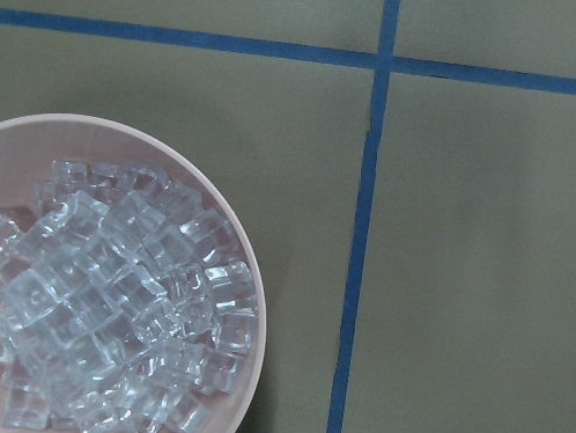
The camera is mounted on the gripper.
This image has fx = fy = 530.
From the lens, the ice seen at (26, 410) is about 31.7 cm away.
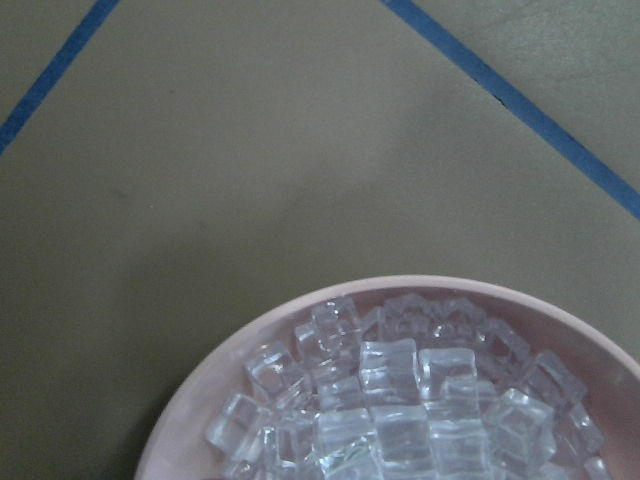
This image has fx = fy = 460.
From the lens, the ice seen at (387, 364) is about 19.6 cm away.
